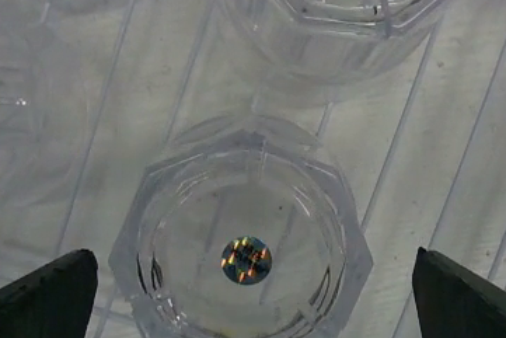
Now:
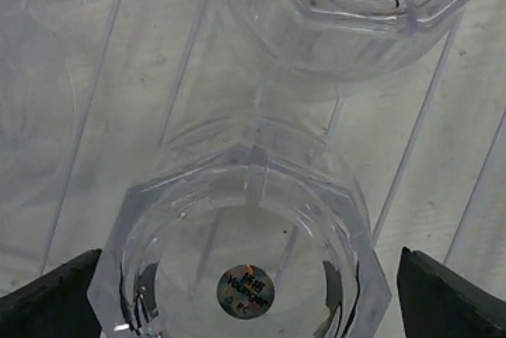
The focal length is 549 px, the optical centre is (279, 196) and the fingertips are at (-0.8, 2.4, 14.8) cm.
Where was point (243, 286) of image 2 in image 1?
[244, 255]
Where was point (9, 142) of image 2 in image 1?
[32, 137]
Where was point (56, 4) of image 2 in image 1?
[71, 19]
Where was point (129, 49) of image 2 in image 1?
[137, 60]
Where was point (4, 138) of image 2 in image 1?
[28, 133]
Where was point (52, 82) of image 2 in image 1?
[68, 87]
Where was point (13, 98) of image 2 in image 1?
[36, 99]
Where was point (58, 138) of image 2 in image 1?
[72, 140]
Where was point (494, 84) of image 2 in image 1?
[469, 93]
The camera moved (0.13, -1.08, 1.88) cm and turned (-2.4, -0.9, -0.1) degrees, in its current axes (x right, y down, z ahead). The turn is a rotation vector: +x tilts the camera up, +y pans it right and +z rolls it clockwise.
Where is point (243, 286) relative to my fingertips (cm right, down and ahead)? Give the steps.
Match in image 1: (244, 255)
Lens distortion: small
Corrected for the turn = (244, 255) rotated by (2.4, 0.9, 0.1) degrees = (253, 232)
Shift in y = 232 - 286 = -54 px
Pixels from centre = 232 - 196 = 36 px
Depth = (focal length * move down - pixels from centre * move ahead) / shift = (549 * (-1.08) - 36 * 1.88) / (-54) = (-592.92 - 67.68) / (-54) = -660.6 / (-54) = 12.2 cm
Right of the camera = (x - centre x) * depth / focal length = (243 - 279) * 12.2 / 549 = -0.8 cm
Down from the camera = (y - centre y) * depth / focal length = (286 - 196) * 12.2 / 549 = 2.0 cm
Offset = (right, down, depth) - fingertips = (-0.8, 2.0, 12.2) - (-0.8, 2.4, 14.8) = (0.0, -0.4, -2.6) cm
Is that point where the fingertips would close? no
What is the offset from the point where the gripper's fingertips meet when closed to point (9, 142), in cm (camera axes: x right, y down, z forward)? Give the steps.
Match in image 1: (32, 137)
Lens distortion: small
Corrected for the turn = (32, 137) rotated by (2.4, 0.9, 0.1) degrees = (41, 114)
Shift in x = 41 - 9 = 32 px
Pixels from centre = 41 - 279 = -238 px
Depth = (focal length * move right - pixels from centre * move ahead) / shift = (549 * 0.13 - (-238) * 1.88) / 32 = (71.37 - (-447.44)) / 32 = 518.81 / 32 = 16.2 cm
Right of the camera = (x - centre x) * depth / focal length = (9 - 279) * 16.2 / 549 = -8.0 cm
Down from the camera = (y - centre y) * depth / focal length = (142 - 196) * 16.2 / 549 = -1.6 cm
Offset = (right, down, depth) - fingertips = (-8.0, -1.6, 16.2) - (-0.8, 2.4, 14.8) = (-7.2, -4.0, 1.4) cm
Is that point where the fingertips would close? no
